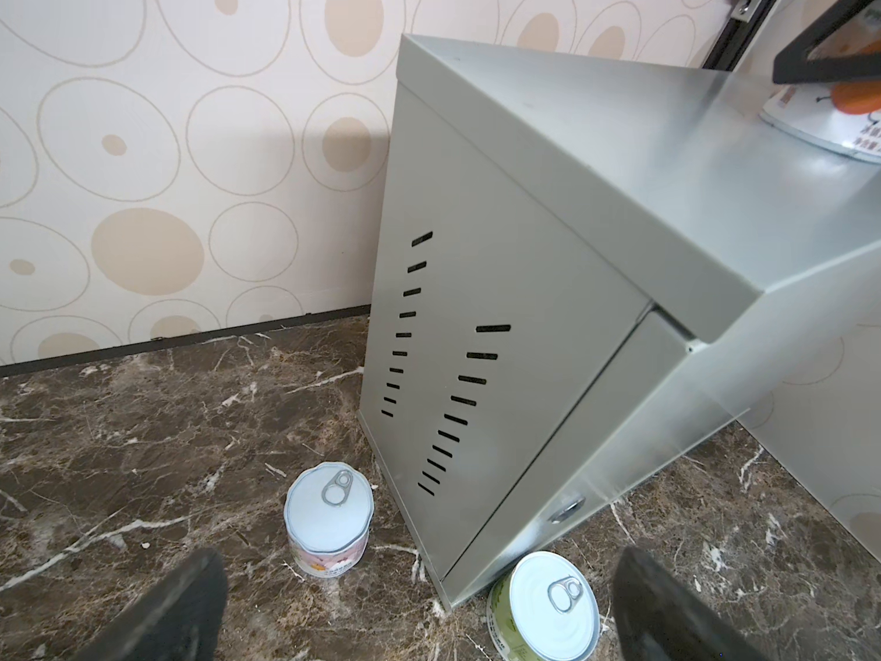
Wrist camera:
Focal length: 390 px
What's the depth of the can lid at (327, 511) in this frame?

About 13.0 in

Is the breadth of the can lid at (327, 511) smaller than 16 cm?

Yes

